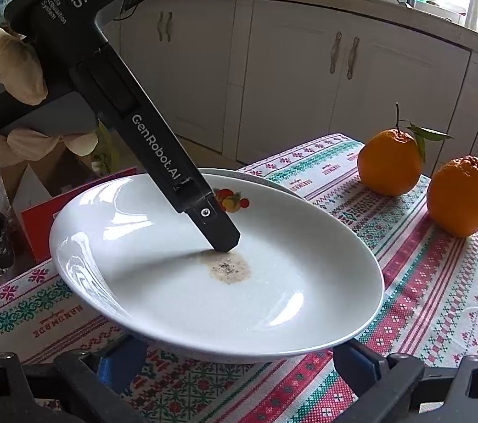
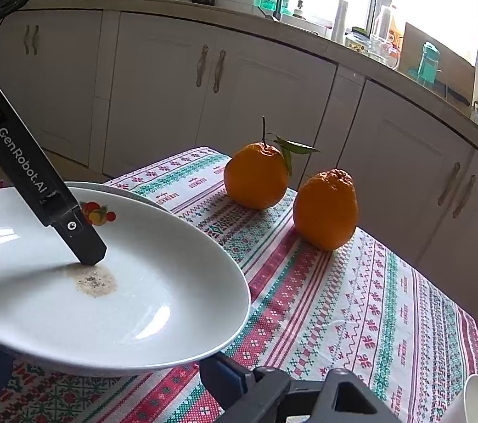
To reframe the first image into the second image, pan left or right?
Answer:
right
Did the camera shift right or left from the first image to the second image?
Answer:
right
